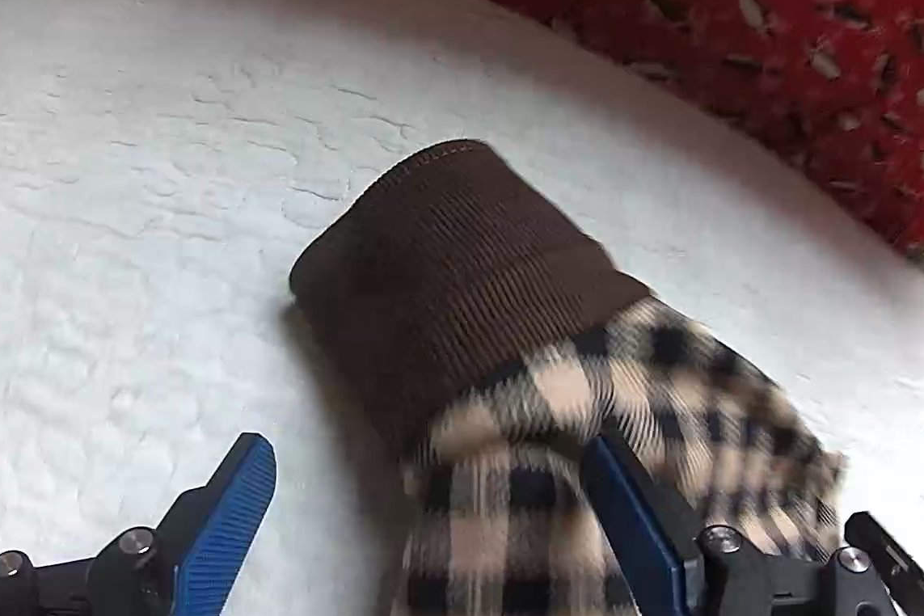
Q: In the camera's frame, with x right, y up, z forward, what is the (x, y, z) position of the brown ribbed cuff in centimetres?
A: 0.4, 1.2, 14.2
